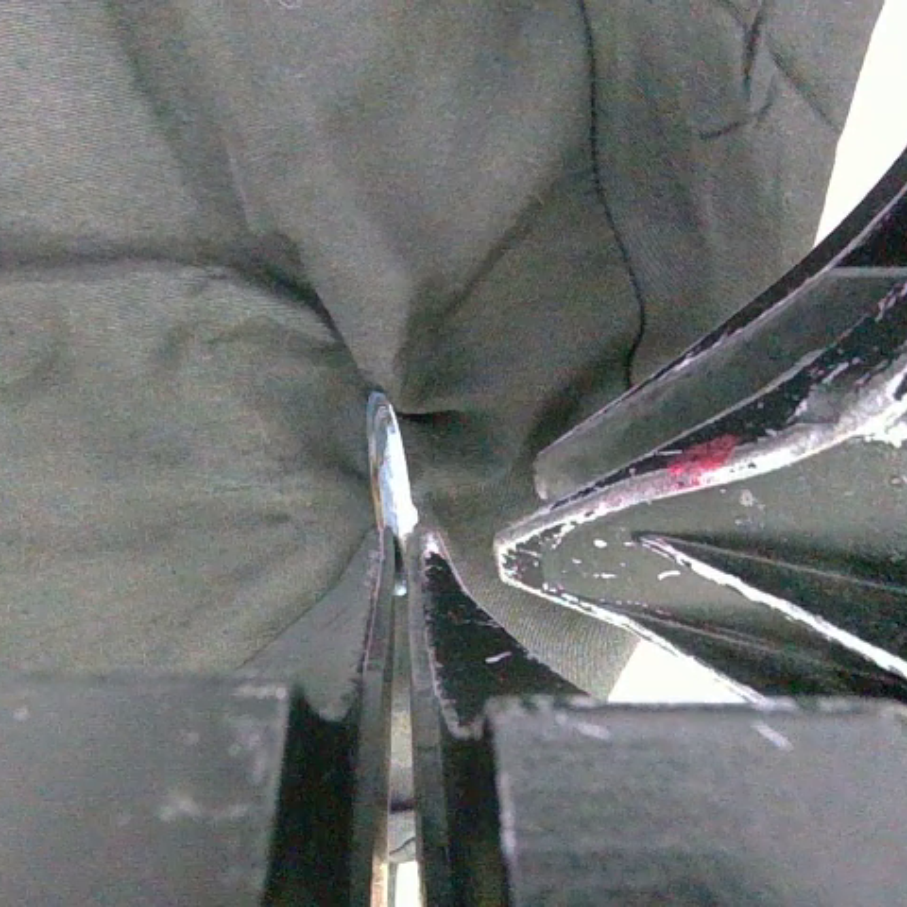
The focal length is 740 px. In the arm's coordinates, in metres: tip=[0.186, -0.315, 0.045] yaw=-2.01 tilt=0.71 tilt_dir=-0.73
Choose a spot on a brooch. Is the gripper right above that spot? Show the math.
Brooch: at (388, 463)
Going straight down, the gripper lands at: (376, 515)
Offset right in the picture ≈ -0.001 m
Offset up in the picture ≈ 0.015 m
Picture right, in the arm's axes = (cos(yaw), sin(yaw)) = (cos(-2.01), sin(-2.01)) = (-0.425, -0.905)
Picture up, in the arm's axes = (-sin(yaw), cos(yaw)) = (0.905, -0.425)
Move = offset right · picture right + offset up · picture up = -0.001 · (-0.425, -0.905) + 0.015 · (0.905, -0.425) = (0.014, -0.005) m
Goal = tip + move = (0.186, -0.315) + (0.014, -0.005) = (0.200, -0.320) m
Length of the move = √(0.014² + (-0.005)²) = 0.015 m
Lined up (within 0.02 m)? 0.015 < 0.02, so yes
